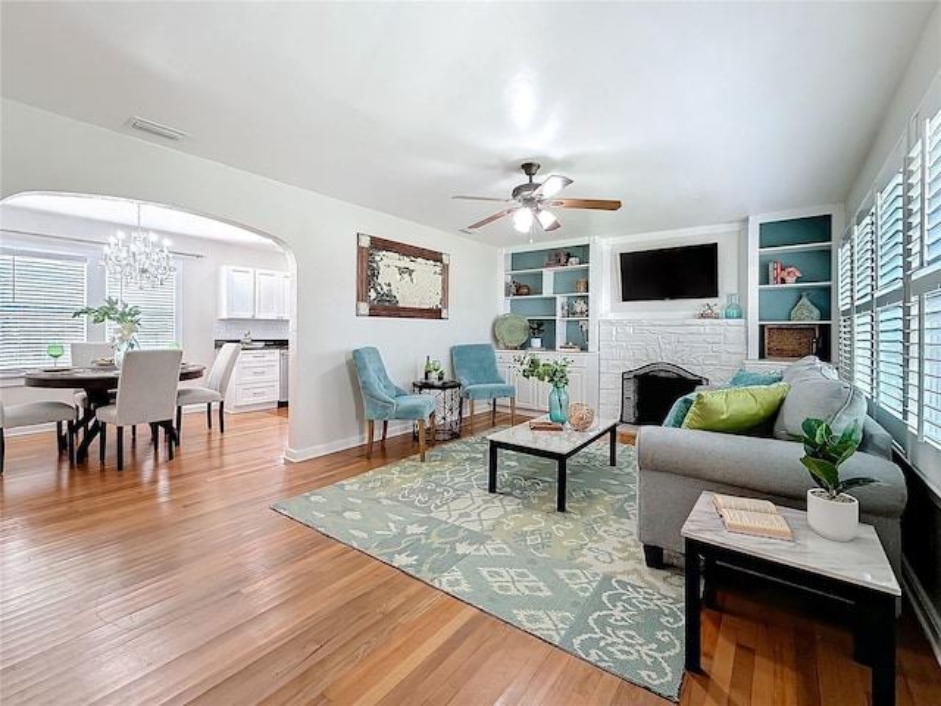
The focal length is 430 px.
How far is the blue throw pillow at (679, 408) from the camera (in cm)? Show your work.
Edges: (692, 392), (675, 428)
Physical size ≈ 24.6 cm
Apparent size = √((692 − 675)² + (428 − 392)²) = 40 px
Depth = focal length × physical size / apparent size = 430 × 24.6 / 40 = 264.4 cm
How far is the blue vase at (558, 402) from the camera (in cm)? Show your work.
Edges: (559, 385), (559, 424)
Physical size ≈ 32.3 cm
Apparent size = 424 − 385 = 39 px
Depth = focal length × physical size / apparent size = 430 × 32.3 / 39 = 356.1 cm
